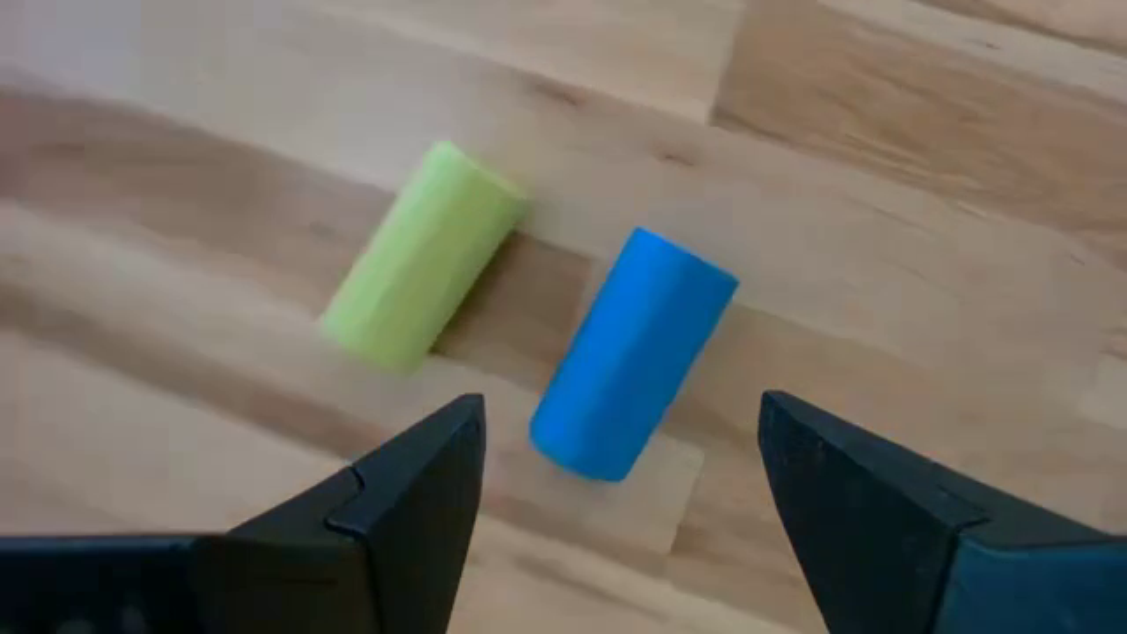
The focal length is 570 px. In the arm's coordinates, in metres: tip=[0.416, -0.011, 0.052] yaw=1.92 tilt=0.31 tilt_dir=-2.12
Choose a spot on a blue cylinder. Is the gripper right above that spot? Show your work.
Blue cylinder: pixel (629, 353)
Where the gripper would land: (643, 374)
Gap right in the picture ≈ -0.003 m
Gap up in the picture ≈ 0.005 m
Picture right, in the arm's axes = (cos(yaw), sin(yaw)) = (cos(1.92), sin(1.92)) = (-0.342, 0.940)
Picture up, in the arm's axes = (-sin(yaw), cos(yaw)) = (-0.940, -0.342)
Move = gap right × picture right + gap up × picture up = -0.003 × (-0.342, 0.940) + 0.005 × (-0.940, -0.342) = (-0.004, -0.005) m
Goal = tip + move = (0.416, -0.011) + (-0.004, -0.005) = (0.412, -0.016) m
Distance to move = √((-0.004)² + (-0.005)²) = 0.006 m
Lined up (within 0.02 m)? 0.006 < 0.02, so yes
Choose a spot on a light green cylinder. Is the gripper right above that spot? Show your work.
Light green cylinder: pixel (423, 256)
Where the gripper would land: (643, 374)
Gap right in the picture ≈ -0.057 m
Gap up in the picture ≈ 0.029 m
Picture right, in the arm's axes = (cos(yaw), sin(yaw)) = (cos(1.92), sin(1.92)) = (-0.342, 0.940)
Picture up, in the arm's axes = (-sin(yaw), cos(yaw)) = (-0.940, -0.342)
Move = gap right × picture right + gap up × picture up = -0.057 × (-0.342, 0.940) + 0.029 × (-0.940, -0.342) = (-0.008, -0.063) m
Goal = tip + move = (0.416, -0.011) + (-0.008, -0.063) = (0.408, -0.074) m
Distance to move = √((-0.008)² + (-0.063)²) = 0.064 m
Lined up (within 0.02 m)? 0.064 ≥ 0.02, so no
